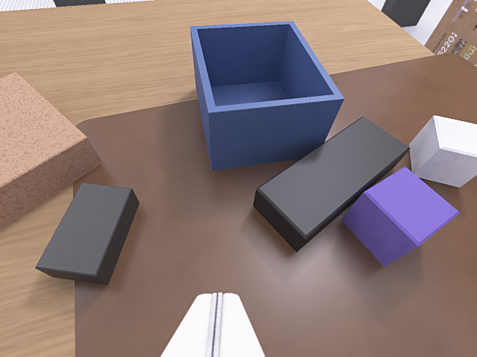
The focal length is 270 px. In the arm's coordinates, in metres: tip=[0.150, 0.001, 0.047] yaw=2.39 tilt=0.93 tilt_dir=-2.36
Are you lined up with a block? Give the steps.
Block: at (90, 234)
Spot straight below the gripper: (219, 314)
Gap right in the image ≈ -0.079 m
Gap up in the image ≈ 0.042 m
Image right, in the arm's axes = (cos(yaw), sin(yaw)) = (cos(2.39), sin(2.39)) = (-0.731, 0.683)
Image up, in the arm's axes = (-sin(yaw), cos(yaw)) = (-0.683, -0.731)
Move = gap right * image right + gap up * image up = -0.079 * (-0.731, 0.683) + 0.042 * (-0.683, -0.731) = (0.029, -0.085) m
Goal = tip + move = (0.150, 0.001) + (0.029, -0.085) = (0.179, -0.084) m
Length of the move = sqrt(0.029^2 + (-0.085)^2) = 0.090 m
Lined up (within 0.02 m)? 0.090 >= 0.02, so no
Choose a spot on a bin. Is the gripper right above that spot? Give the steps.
Bin: at (261, 77)
Spot straight below the gripper: (219, 314)
Gap right in the image ≈ 0.039 m
Gap up in the image ≈ 0.225 m
Image right, in the arm's axes = (cos(yaw), sin(yaw)) = (cos(2.39), sin(2.39)) = (-0.731, 0.683)
Image up, in the arm's axes = (-sin(yaw), cos(yaw)) = (-0.683, -0.731)
Move = gap right * image right + gap up * image up = 0.039 * (-0.731, 0.683) + 0.225 * (-0.683, -0.731) = (-0.182, -0.138) m
Goal = tip + move = (0.150, 0.001) + (-0.182, -0.138) = (-0.032, -0.137) m
Length of the move = sqrt((-0.182)^2 + (-0.138)^2) = 0.228 m
Lined up (within 0.02 m)? 0.228 >= 0.02, so no
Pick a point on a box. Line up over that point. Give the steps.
Box: at (36, 149)
Spot straight below the gripper: (219, 314)
Gap right in the image ≈ -0.129 m
Gap up in the image ≈ 0.100 m
Image right, in the arm's axes = (cos(yaw), sin(yaw)) = (cos(2.39), sin(2.39)) = (-0.731, 0.683)
Image up, in the arm's axes = (-sin(yaw), cos(yaw)) = (-0.683, -0.731)
Move = gap right * image right + gap up * image up = -0.129 * (-0.731, 0.683) + 0.100 * (-0.683, -0.731) = (0.026, -0.161) m
Goal = tip + move = (0.150, 0.001) + (0.026, -0.161) = (0.176, -0.160) m
Length of the move = sqrt(0.026^2 + (-0.161)^2) = 0.163 m
Lined up to begin with (within 0.02 m)? 0.163 >= 0.02, so no
